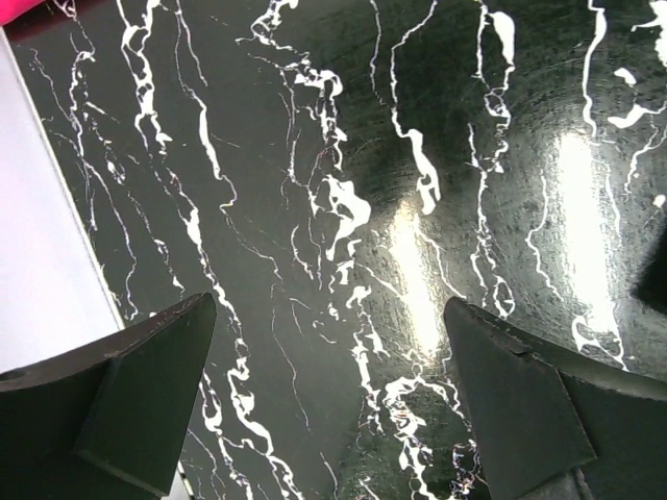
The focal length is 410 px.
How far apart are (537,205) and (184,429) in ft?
0.704

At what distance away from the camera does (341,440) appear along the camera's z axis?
332 mm

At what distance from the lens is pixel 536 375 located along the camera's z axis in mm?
84

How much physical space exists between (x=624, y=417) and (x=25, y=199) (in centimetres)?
43.6

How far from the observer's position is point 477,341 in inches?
4.65

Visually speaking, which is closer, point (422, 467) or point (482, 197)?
point (482, 197)

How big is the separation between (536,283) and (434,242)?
6.7cm

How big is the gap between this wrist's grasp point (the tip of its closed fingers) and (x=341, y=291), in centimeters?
14.2

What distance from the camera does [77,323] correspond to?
1.239 feet

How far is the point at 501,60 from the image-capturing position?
219 millimetres

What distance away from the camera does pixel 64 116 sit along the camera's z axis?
318 millimetres

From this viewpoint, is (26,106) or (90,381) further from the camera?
(26,106)

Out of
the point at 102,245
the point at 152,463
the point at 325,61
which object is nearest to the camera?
the point at 152,463

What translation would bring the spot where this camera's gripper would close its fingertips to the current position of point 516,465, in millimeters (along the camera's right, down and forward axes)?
(44, 29, -57)

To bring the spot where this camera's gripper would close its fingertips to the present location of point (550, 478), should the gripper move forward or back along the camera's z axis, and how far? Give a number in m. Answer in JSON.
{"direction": "back", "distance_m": 0.071}

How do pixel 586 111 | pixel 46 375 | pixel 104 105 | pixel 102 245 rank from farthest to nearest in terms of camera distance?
pixel 102 245
pixel 104 105
pixel 586 111
pixel 46 375

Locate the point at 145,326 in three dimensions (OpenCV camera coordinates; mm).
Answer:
(-50, 19, 107)

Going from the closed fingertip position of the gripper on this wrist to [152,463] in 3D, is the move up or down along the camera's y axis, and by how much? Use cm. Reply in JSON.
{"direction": "down", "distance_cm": 3.3}

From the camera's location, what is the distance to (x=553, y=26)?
8.18 inches

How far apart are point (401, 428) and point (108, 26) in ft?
1.194

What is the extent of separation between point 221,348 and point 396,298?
0.159 meters

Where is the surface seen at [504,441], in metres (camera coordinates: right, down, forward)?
(0.042, 0.046, 0.099)

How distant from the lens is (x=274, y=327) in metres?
0.318

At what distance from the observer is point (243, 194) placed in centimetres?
29.1

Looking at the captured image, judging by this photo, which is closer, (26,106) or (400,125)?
(400,125)

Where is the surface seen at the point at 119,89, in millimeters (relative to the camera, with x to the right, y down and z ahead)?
(-159, -122, 296)

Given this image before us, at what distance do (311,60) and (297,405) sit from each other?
0.260 m
